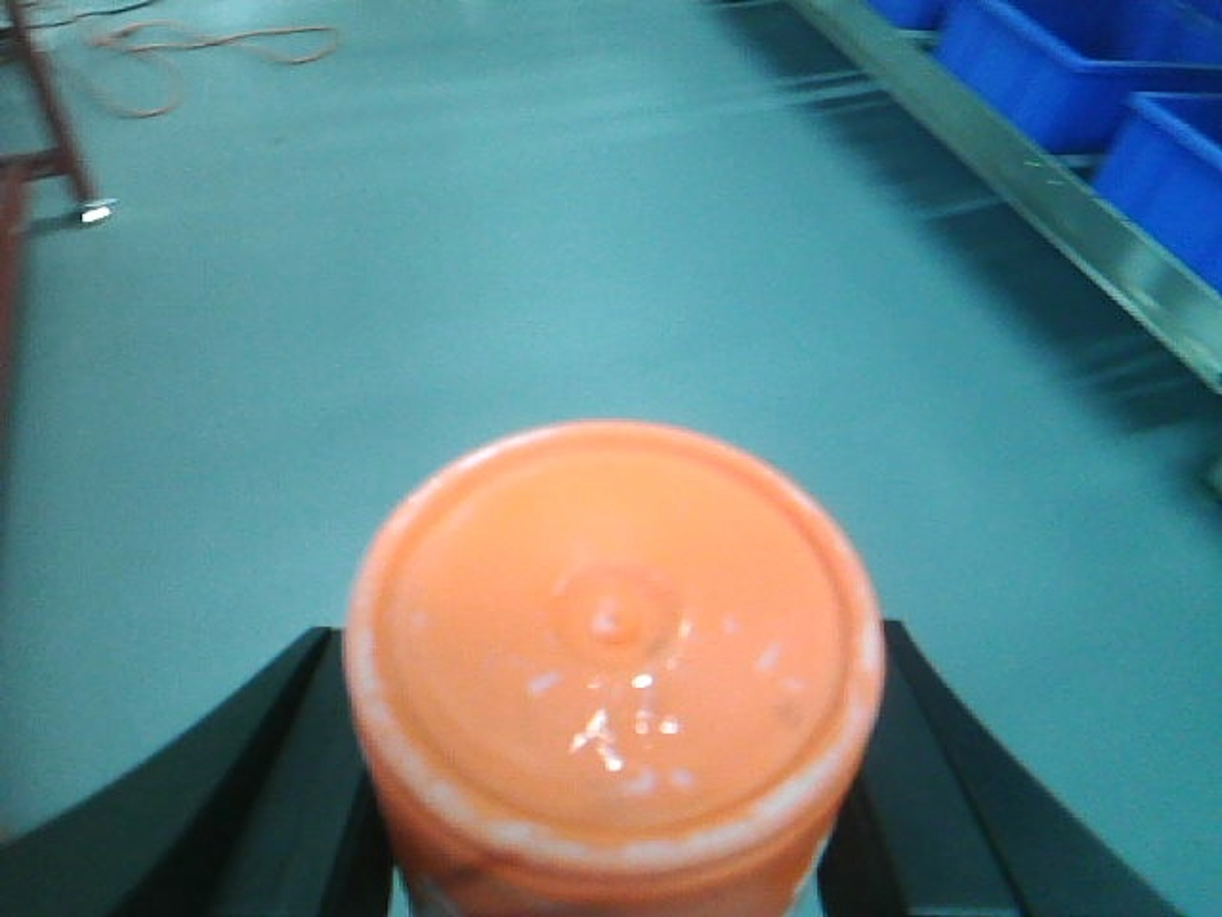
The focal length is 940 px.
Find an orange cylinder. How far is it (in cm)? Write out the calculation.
Pixel: (615, 660)
Edge pixels: (346, 668), (884, 668)
Size in pixels = 884 - 346 = 538 px
Actual size ≈ 5.0 cm
Distance from the camera = focal length * actual size / size in pixels = 940 * 5.0 / 538 = 8.7 cm
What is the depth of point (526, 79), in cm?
231.2
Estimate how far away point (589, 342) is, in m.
1.687
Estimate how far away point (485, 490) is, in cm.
10.1
